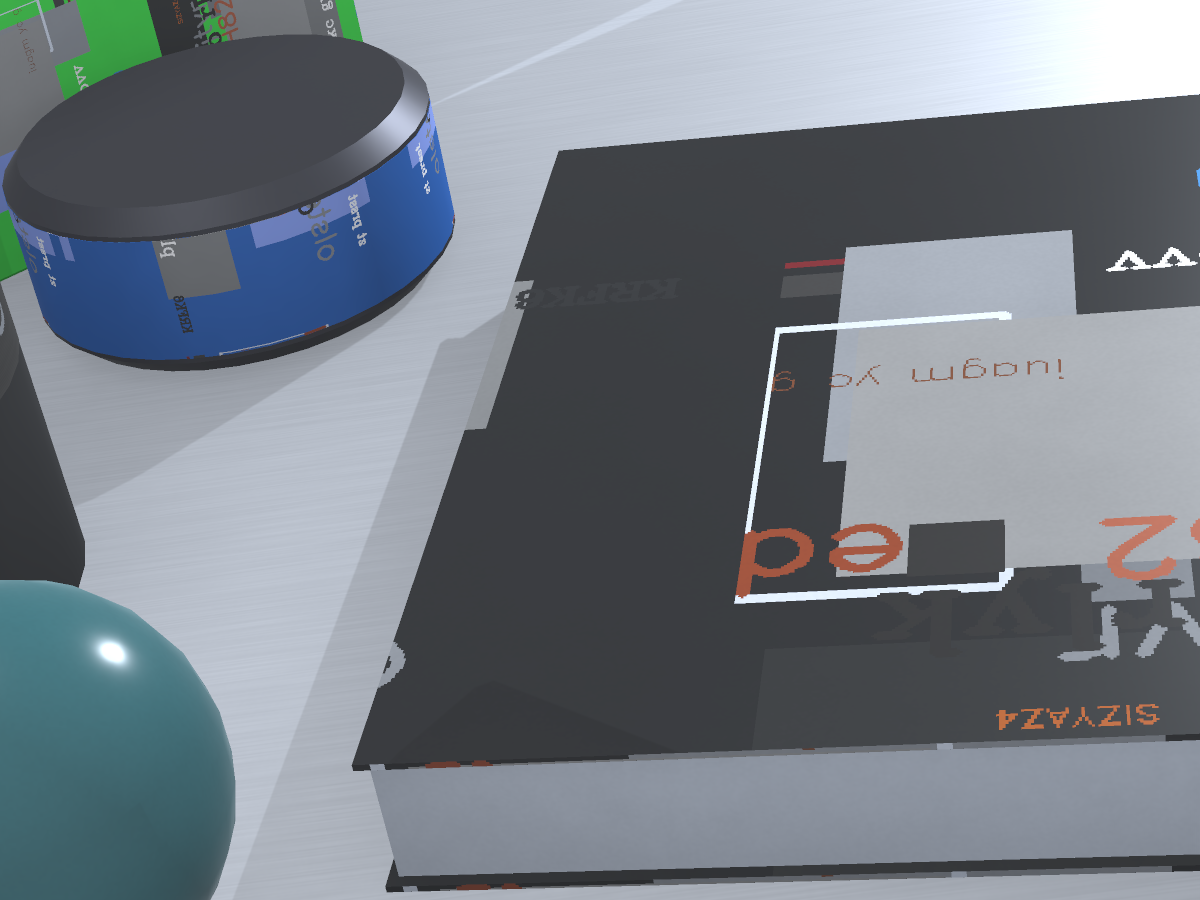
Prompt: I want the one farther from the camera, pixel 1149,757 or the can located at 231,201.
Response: The can located at 231,201.

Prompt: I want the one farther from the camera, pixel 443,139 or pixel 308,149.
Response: Pixel 443,139.

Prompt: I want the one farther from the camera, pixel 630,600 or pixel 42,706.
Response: Pixel 630,600.

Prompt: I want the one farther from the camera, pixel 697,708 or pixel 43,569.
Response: Pixel 43,569.

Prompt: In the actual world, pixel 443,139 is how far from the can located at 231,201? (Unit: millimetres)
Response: 100mm.

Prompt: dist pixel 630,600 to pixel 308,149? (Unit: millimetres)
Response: 152mm.

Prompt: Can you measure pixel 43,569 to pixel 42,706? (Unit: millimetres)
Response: 106mm.

